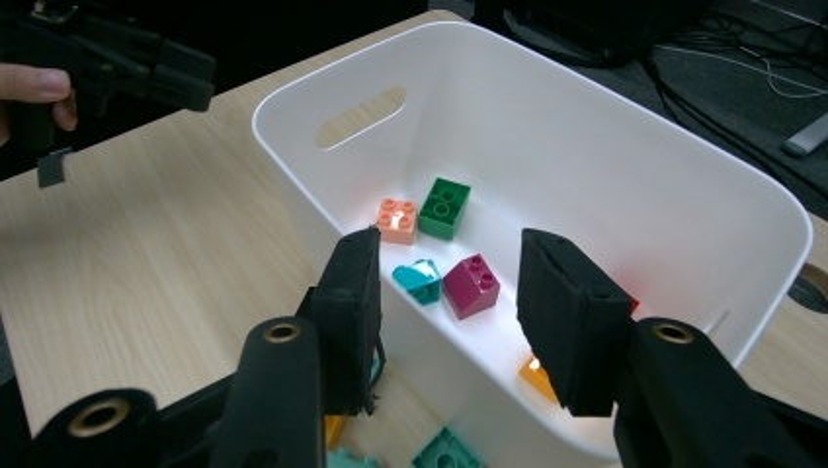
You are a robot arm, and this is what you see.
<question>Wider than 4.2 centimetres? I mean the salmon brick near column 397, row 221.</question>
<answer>No</answer>
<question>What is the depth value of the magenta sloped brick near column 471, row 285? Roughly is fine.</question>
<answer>~30 centimetres</answer>
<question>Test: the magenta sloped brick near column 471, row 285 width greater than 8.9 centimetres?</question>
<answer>No</answer>
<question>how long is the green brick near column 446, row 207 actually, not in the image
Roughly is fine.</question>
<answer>~5 centimetres</answer>
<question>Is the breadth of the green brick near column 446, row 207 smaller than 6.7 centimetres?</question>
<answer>Yes</answer>
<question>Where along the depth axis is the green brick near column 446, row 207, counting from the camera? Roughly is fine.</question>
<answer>~35 centimetres</answer>
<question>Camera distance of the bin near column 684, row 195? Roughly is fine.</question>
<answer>~25 centimetres</answer>
